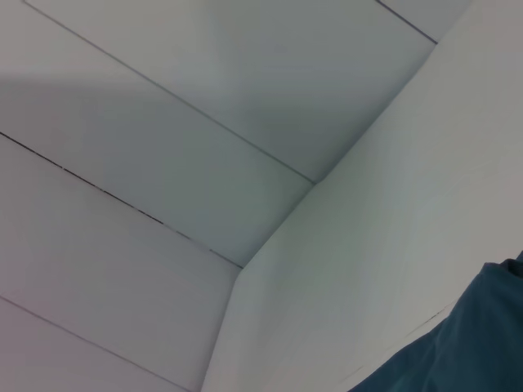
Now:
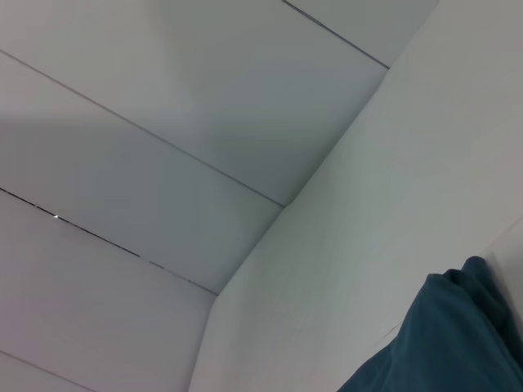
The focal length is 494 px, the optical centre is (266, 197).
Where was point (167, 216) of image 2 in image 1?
[195, 186]
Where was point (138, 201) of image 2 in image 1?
[167, 169]
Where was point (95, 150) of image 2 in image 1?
[126, 115]
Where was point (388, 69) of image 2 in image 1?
[436, 43]
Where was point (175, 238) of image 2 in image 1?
[201, 208]
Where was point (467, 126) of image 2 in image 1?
out of view
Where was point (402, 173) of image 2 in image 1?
[447, 153]
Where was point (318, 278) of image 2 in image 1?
[349, 258]
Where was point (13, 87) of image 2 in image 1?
[47, 47]
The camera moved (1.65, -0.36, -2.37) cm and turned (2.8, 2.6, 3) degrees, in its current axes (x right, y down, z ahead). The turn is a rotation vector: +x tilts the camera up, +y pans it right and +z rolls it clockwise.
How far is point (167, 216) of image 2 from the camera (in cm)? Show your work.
Match in image 1: (195, 186)
Lens distortion: small
Corrected for the turn = (195, 186) rotated by (-2.8, -2.6, -3) degrees = (172, 214)
Shift in x = 172 − 167 = 5 px, too small to triangulate
Depth by eye ≈ 122.2 cm
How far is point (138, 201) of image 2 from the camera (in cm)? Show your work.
Match in image 1: (167, 169)
Lens distortion: small
Corrected for the turn = (167, 169) rotated by (-2.8, -2.6, -3) degrees = (143, 199)
Shift in x = 143 − 138 = 5 px, too small to triangulate
Depth by eye ≈ 120.3 cm
